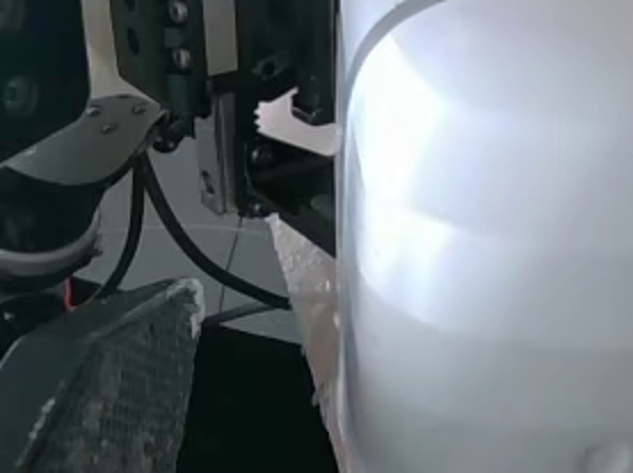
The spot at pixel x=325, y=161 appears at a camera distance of 209 mm.
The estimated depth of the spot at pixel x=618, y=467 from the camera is 79 mm.
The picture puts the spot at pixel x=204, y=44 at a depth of 186 mm.
